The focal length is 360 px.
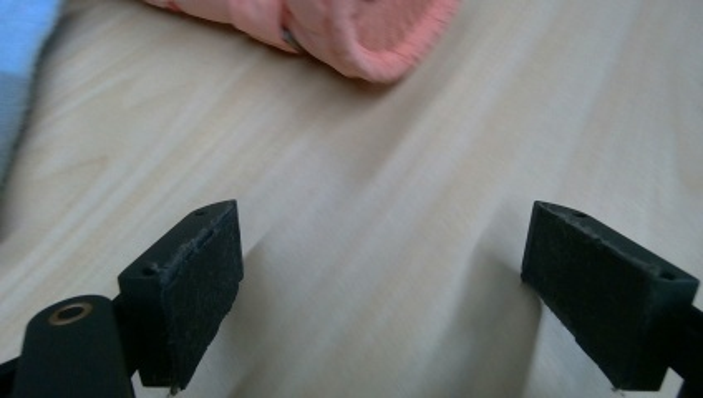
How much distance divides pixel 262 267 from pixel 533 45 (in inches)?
5.55

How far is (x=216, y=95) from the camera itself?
13.5 cm

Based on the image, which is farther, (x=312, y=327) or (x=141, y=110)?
(x=141, y=110)

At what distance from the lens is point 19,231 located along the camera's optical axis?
10.8 centimetres

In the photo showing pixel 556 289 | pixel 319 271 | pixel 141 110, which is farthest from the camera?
pixel 141 110

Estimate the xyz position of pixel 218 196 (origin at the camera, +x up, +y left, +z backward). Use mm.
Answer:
(1, 42, -115)

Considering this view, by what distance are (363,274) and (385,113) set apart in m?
0.06

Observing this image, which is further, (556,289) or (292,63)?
(292,63)

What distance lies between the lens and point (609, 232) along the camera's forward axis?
7.1cm

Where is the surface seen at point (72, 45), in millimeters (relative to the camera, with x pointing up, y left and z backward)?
(63, 115, -147)

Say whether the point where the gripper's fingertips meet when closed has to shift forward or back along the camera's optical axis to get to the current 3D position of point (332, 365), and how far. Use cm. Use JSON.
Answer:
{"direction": "back", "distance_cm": 2.0}

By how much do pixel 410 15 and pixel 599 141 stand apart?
0.266ft

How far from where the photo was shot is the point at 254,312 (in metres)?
0.10

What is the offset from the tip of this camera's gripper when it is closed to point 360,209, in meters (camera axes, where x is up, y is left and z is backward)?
(0.003, 0.007, 0.000)

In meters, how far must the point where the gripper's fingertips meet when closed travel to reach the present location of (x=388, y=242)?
0.008

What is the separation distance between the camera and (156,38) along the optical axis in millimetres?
150

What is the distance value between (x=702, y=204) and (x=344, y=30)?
0.13 meters

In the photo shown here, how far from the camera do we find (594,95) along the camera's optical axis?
0.14 m

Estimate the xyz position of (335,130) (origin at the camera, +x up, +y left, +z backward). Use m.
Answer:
(0.024, 0.005, -0.128)

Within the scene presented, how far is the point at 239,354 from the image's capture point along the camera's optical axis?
0.09 metres

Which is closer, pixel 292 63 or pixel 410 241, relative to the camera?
pixel 410 241

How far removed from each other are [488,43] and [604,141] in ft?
0.20

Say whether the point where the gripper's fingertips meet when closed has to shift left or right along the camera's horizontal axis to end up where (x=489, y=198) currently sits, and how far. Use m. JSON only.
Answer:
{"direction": "right", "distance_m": 0.034}

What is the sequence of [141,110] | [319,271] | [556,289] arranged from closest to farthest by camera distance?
1. [556,289]
2. [319,271]
3. [141,110]

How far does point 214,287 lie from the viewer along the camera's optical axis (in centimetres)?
7.5

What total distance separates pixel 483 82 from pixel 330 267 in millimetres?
94

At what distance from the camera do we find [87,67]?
141 millimetres
